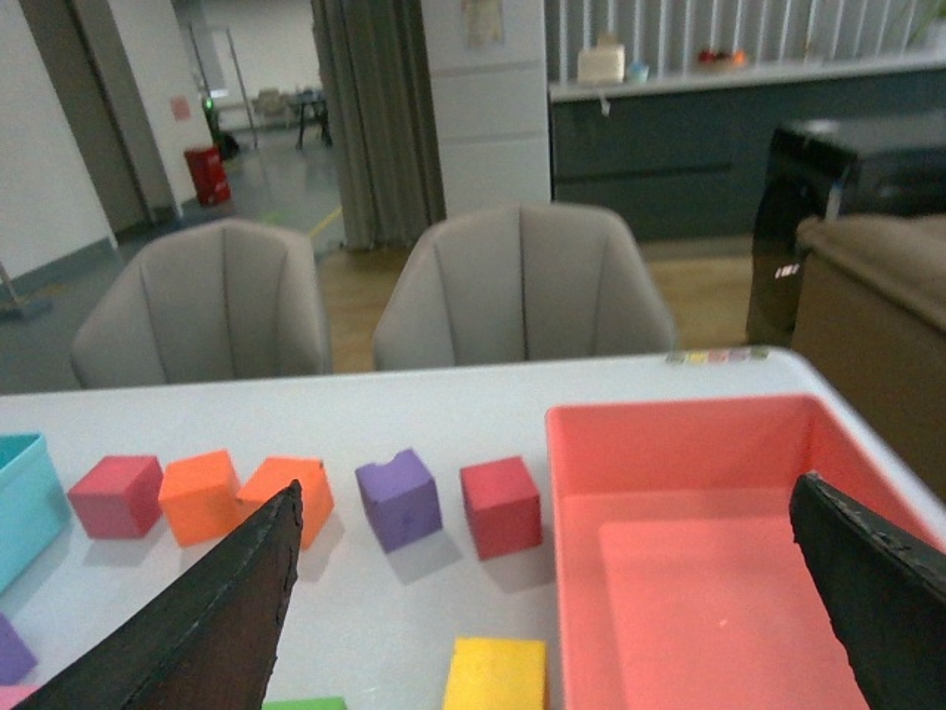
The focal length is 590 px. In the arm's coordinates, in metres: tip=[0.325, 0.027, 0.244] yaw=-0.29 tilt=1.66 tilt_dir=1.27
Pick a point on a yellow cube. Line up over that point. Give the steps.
Yellow cube: pixel (497, 673)
Spot straight below the gripper: below the picture
Error right in the picture: about -0.019 m
Error up in the picture: about 0.156 m
Picture right, in the arm's axes = (cos(yaw), sin(yaw)) = (cos(-0.29), sin(-0.29)) = (0.958, -0.286)
Picture up, in the arm's axes = (-sin(yaw), cos(yaw)) = (0.286, 0.958)
Move = error right * picture right + error up * picture up = -0.019 * (0.958, -0.286) + 0.156 * (0.286, 0.958) = (0.026, 0.155) m
Target = tip + move = (0.325, 0.027) + (0.026, 0.155) = (0.351, 0.182) m
Length of the move = sqrt(0.026^2 + 0.155^2) = 0.157 m
Lined up to begin with (within 0.02 m)? 0.157 >= 0.02, so no
